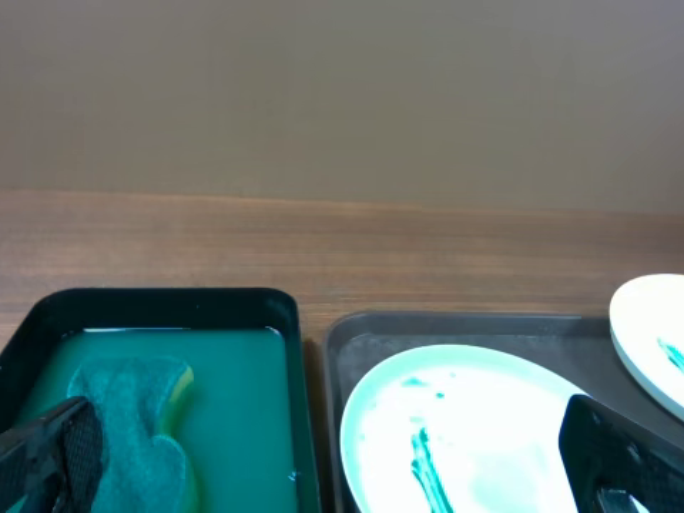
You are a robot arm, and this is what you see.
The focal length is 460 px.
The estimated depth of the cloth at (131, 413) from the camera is 25.4 centimeters.
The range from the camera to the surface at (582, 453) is 8.7 centimeters.
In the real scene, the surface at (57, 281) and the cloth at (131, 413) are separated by 21.4 centimeters, point to point.
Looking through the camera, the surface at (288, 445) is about 28.1 centimeters away.
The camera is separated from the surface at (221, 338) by 35.6 centimeters.
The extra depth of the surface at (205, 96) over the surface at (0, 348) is 19.5 centimeters.
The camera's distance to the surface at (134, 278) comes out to 42.0 centimeters.
